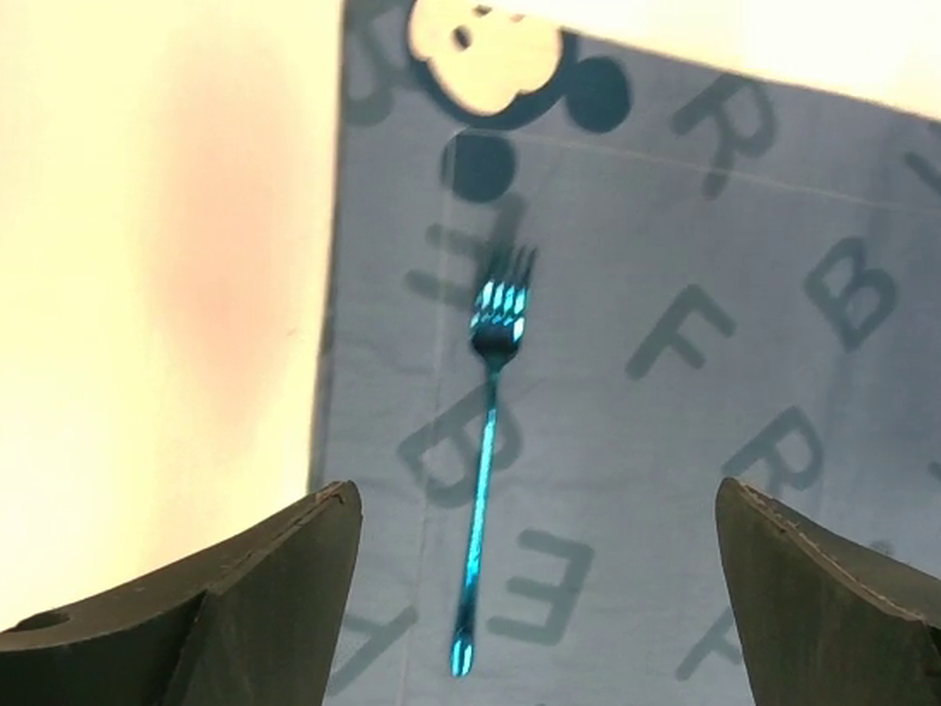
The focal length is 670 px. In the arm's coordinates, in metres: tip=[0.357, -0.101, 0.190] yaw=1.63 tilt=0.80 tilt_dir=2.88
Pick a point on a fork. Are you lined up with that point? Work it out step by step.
Fork: pixel (497, 321)
Where the gripper would land if it went straight down: (426, 411)
Gap right in the picture ≈ 0.034 m
Gap up in the picture ≈ 0.041 m
Picture right, in the arm's axes = (cos(yaw), sin(yaw)) = (cos(1.63), sin(1.63)) = (-0.059, 0.998)
Picture up, in the arm's axes = (-sin(yaw), cos(yaw)) = (-0.998, -0.059)
Move = gap right × picture right + gap up × picture up = 0.034 × (-0.059, 0.998) + 0.041 × (-0.998, -0.059) = (-0.043, 0.032) m
Goal = tip + move = (0.357, -0.101) + (-0.043, 0.032) = (0.314, -0.069) m
Length of the move = √((-0.043)² + 0.032²) = 0.054 m
Lined up (within 0.02 m)? 0.054 ≥ 0.02, so no
